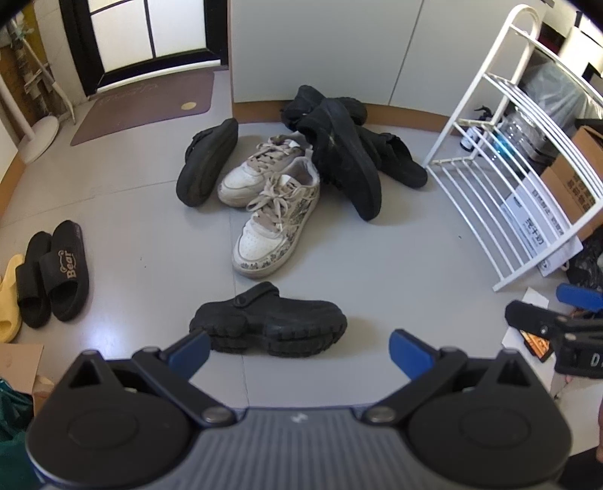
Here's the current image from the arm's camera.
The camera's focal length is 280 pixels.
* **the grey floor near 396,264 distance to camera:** 606mm.
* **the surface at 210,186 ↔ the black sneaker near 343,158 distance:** 309mm.
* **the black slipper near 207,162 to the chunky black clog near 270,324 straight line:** 386mm.
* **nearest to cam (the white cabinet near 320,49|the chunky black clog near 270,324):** The chunky black clog.
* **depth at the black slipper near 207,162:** 566mm.
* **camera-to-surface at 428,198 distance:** 714mm.
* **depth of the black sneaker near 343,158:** 550mm.
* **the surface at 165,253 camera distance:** 567mm.
